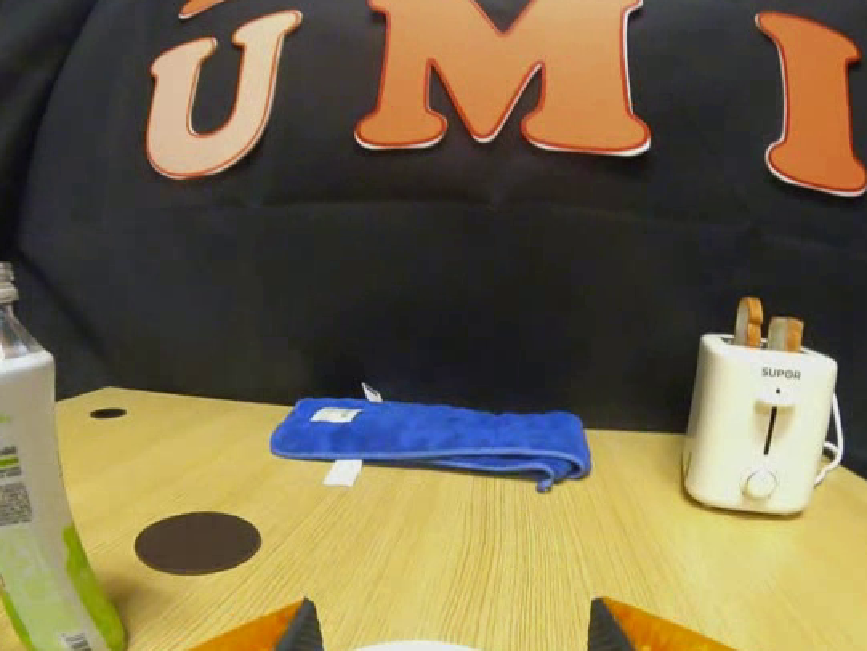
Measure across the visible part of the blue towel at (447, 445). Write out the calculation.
True span ≈ 36.0 cm
Opposite edges: (273, 434), (586, 454)
Apparent span = √((586 − 273)² + (454 − 434)²) = 314 px
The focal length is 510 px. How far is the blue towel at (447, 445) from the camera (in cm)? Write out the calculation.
Depth = focal length × true span / apparent span = 510 × 36.0 / 314 = 58.5 cm
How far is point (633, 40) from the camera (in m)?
0.500
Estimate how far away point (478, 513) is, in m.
0.444
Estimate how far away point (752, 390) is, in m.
0.404
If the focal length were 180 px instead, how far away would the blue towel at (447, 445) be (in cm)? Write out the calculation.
Depth = focal length × true span / apparent span = 180 × 36.0 / 314 = 20.6 cm
